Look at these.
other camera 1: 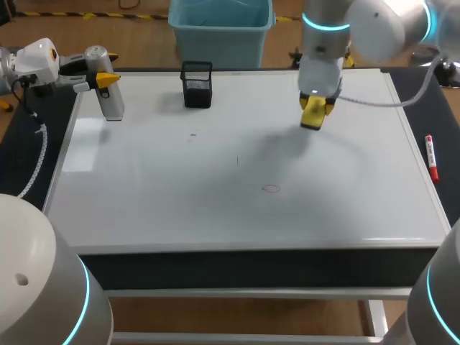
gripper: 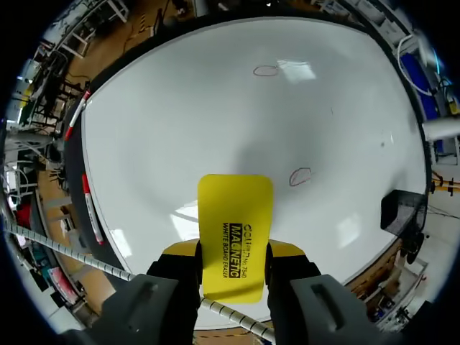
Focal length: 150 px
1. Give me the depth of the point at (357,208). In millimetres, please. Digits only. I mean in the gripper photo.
187
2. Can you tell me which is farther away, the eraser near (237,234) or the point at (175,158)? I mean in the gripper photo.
point at (175,158)
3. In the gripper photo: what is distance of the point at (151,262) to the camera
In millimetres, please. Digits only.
198
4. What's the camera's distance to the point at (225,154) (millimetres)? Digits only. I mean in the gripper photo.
189
